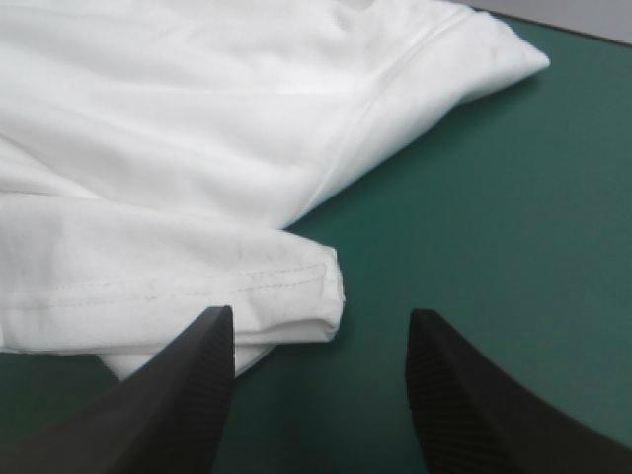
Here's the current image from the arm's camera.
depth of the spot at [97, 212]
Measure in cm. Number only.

17.8

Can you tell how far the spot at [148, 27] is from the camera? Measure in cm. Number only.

23.9

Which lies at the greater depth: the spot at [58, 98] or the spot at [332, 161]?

spot at [58, 98]

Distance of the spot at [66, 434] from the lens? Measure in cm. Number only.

6.7

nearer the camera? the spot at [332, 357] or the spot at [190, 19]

spot at [332, 357]

